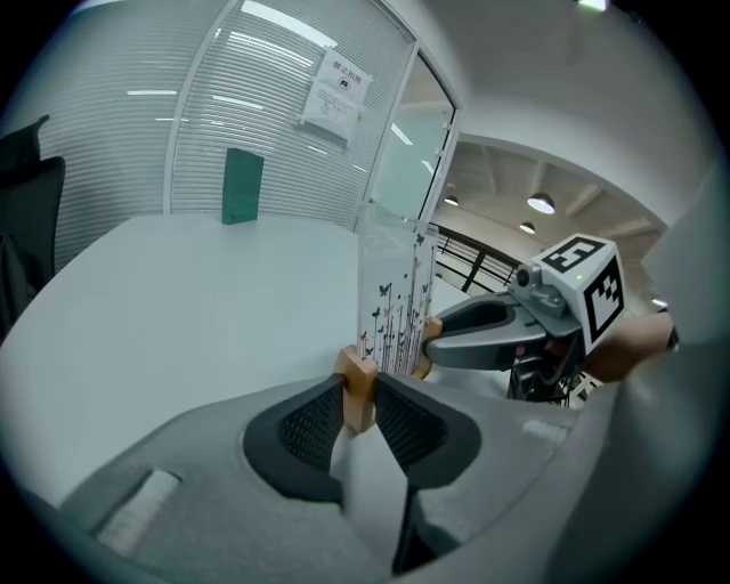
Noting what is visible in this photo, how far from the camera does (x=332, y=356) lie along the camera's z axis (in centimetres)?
18.6

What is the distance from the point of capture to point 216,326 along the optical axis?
0.533 ft

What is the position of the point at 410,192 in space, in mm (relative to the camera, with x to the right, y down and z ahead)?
(489, -1018, 1617)

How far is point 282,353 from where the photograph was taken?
16.8cm

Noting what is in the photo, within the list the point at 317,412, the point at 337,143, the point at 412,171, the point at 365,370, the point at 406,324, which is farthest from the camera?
the point at 412,171

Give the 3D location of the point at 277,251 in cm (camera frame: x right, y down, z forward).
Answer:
(-21.0, -9.6, 39.6)

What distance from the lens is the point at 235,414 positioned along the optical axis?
0.176 ft

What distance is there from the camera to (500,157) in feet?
8.976

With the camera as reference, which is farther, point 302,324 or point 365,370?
point 302,324

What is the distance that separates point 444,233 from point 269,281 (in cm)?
223.7

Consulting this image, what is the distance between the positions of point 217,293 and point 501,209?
6.094 metres

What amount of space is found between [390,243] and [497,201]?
5993 millimetres

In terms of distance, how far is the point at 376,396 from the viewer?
0.104 metres

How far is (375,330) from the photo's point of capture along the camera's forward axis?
112 millimetres

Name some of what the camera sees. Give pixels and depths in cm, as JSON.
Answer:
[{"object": "green box", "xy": [242, 186], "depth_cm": 48.0}]

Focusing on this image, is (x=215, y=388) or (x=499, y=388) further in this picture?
(x=499, y=388)

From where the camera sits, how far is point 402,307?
116 mm

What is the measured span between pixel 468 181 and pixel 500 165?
1.217 m
